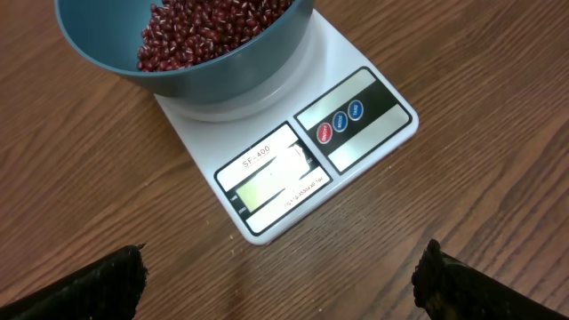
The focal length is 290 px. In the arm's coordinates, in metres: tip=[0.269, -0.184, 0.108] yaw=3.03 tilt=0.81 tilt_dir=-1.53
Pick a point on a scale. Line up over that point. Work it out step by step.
Scale: at (289, 139)
Spot straight below the gripper: (309, 263)
Gap right in the picture ≈ -0.012 m
Gap up in the picture ≈ 0.085 m
Picture right, in the arm's axes = (cos(yaw), sin(yaw)) = (cos(3.03), sin(3.03)) = (-0.994, 0.111)
Picture up, in the arm's axes = (-sin(yaw), cos(yaw)) = (-0.111, -0.994)
Move = gap right × picture right + gap up × picture up = -0.012 × (-0.994, 0.111) + 0.085 × (-0.111, -0.994) = (0.002, -0.086) m
New position = tip + move = (0.269, -0.184) + (0.002, -0.086) = (0.271, -0.270) m
Length of the move = √(0.002² + (-0.086)²) = 0.086 m
Lined up to begin with (within 0.02 m)? 0.086 ≥ 0.02, so no
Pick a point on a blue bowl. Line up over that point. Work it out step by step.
Blue bowl: at (101, 23)
Spot straight below the gripper: (309, 263)
Gap right in the picture ≈ -0.134 m
Gap up in the picture ≈ 0.155 m
Picture right, in the arm's axes = (cos(yaw), sin(yaw)) = (cos(3.03), sin(3.03)) = (-0.994, 0.111)
Picture up, in the arm's axes = (-sin(yaw), cos(yaw)) = (-0.111, -0.994)
Move = gap right × picture right + gap up × picture up = -0.134 × (-0.994, 0.111) + 0.155 × (-0.111, -0.994) = (0.116, -0.169) m
New position = tip + move = (0.269, -0.184) + (0.116, -0.169) = (0.385, -0.353) m
Length of the move = √(0.116² + (-0.169)²) = 0.205 m
Lined up to begin with (within 0.02 m)? 0.205 ≥ 0.02, so no
